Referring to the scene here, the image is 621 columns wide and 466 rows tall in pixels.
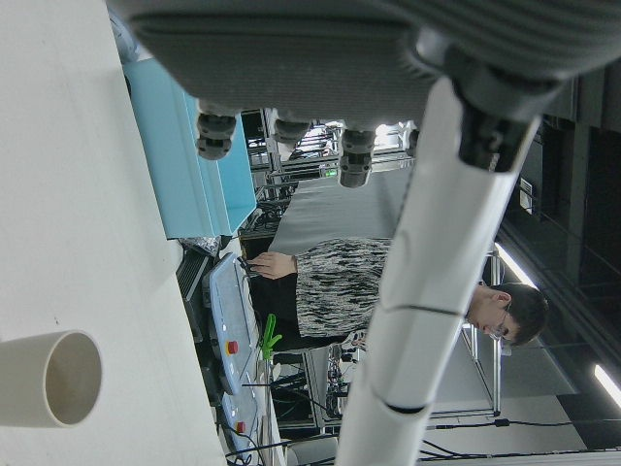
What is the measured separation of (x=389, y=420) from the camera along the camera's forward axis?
144 mm

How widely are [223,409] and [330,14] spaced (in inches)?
45.26

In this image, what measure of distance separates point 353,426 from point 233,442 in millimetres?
1135

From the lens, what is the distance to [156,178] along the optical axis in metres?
0.776

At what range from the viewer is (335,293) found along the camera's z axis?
5.362 feet

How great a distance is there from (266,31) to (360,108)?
0.027m

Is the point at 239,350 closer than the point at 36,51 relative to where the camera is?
No

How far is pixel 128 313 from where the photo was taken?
2.159 ft

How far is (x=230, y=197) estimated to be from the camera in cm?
98.6

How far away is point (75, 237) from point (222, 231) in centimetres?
27.6

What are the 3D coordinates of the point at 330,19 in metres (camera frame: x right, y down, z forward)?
(0.003, -0.036, 0.077)

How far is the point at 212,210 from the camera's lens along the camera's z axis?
2.579 ft

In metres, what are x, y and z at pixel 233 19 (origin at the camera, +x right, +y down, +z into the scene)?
(-0.014, -0.037, 0.078)

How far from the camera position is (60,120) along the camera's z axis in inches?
21.75

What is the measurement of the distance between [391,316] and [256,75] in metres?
0.070

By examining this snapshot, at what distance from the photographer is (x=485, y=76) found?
73 mm

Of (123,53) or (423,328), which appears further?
(123,53)

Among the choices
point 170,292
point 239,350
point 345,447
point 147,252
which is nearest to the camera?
point 345,447

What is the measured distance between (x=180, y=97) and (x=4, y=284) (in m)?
0.406

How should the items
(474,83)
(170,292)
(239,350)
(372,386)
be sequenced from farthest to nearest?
(239,350)
(170,292)
(372,386)
(474,83)

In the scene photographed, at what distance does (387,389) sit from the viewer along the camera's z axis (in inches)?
5.41

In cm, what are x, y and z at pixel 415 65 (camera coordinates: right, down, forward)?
(1.9, -3.1, 8.3)

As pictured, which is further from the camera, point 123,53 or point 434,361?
point 123,53
